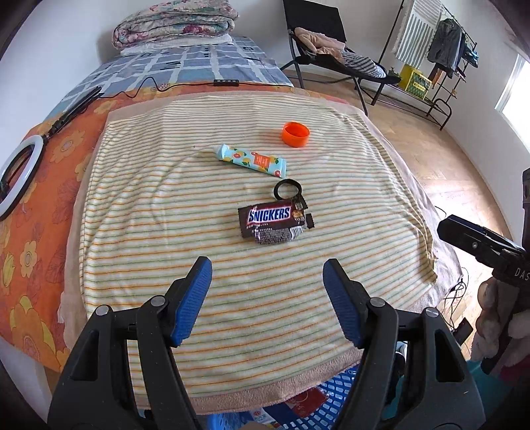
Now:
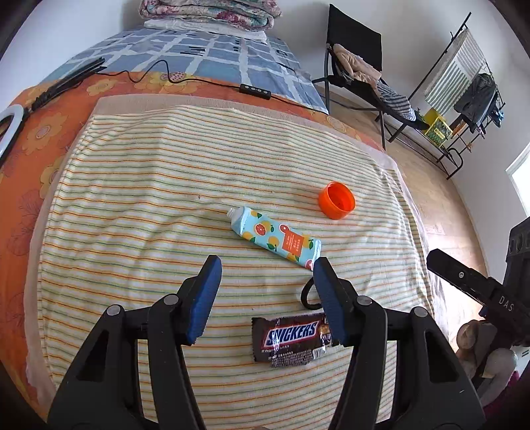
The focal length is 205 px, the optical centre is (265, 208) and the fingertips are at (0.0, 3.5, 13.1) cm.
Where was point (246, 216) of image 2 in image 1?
[225, 149]
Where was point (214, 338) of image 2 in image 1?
[212, 225]
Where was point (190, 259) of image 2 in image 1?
[193, 179]
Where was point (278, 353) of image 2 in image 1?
[259, 228]
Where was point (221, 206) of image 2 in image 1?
[210, 149]
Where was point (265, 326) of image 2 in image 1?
[247, 210]
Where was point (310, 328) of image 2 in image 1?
[285, 213]
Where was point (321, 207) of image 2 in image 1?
[284, 140]
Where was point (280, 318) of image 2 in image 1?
[257, 204]
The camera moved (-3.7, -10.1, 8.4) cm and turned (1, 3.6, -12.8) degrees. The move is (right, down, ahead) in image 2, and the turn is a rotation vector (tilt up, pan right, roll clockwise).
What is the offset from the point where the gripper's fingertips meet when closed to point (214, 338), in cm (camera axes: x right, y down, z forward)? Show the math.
Same point in image 1: (212, 225)
Lens distortion: too large to triangulate
Depth ≈ 14.0 cm
Right of the camera ≈ -4.2 cm
Down from the camera ≈ 10.7 cm
Offset = (right, down, depth) − fingertips = (-4.2, 10.7, 14.0) − (0.0, 3.5, 13.1) = (-4.2, 7.2, 0.9) cm
Between the fingers? no
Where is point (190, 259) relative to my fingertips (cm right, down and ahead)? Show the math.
Same point in image 1: (193, 179)
Lens distortion: too large to triangulate
Depth ≈ 16.8 cm
Right of the camera ≈ -6.6 cm
Down from the camera ≈ 4.4 cm
Offset = (right, down, depth) − fingertips = (-6.6, 4.4, 16.8) − (0.0, 3.5, 13.1) = (-6.6, 0.9, 3.7) cm
Between the fingers? no
